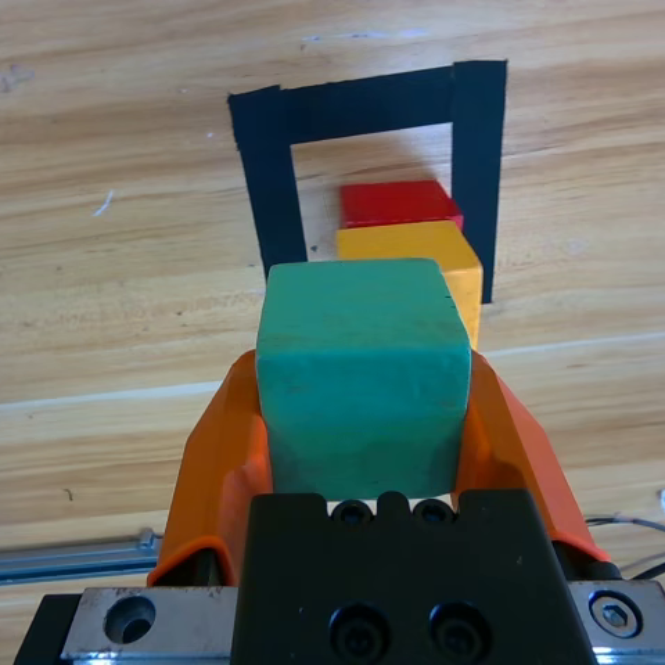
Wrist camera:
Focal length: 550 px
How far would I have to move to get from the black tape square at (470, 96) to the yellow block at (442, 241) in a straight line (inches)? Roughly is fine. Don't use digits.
Three inches
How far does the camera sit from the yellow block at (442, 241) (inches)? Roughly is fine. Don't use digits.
Seven inches
